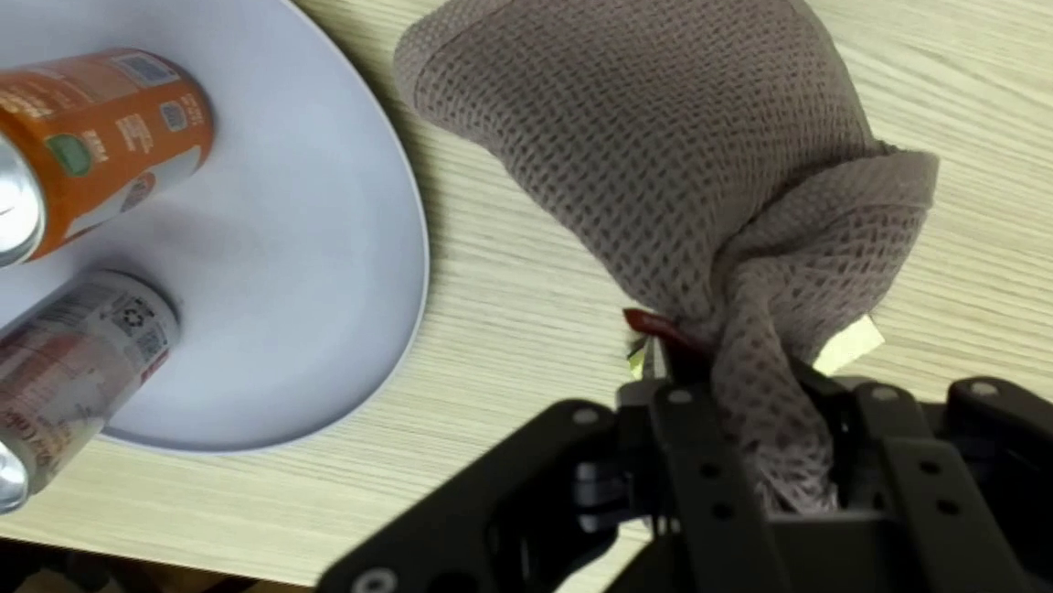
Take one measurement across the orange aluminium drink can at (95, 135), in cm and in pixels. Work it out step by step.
Actual size ≈ 6.0 cm
Edges: (80, 57), (111, 218)
Size in the image = √((111 − 80)² + (218 − 57)²) = 164 px
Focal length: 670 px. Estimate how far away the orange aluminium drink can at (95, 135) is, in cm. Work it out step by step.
Depth = focal length × actual size / size in the image = 670 × 6.0 / 164 = 24.5 cm
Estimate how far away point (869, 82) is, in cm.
29.0
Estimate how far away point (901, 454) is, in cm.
9.7
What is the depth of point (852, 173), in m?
0.147
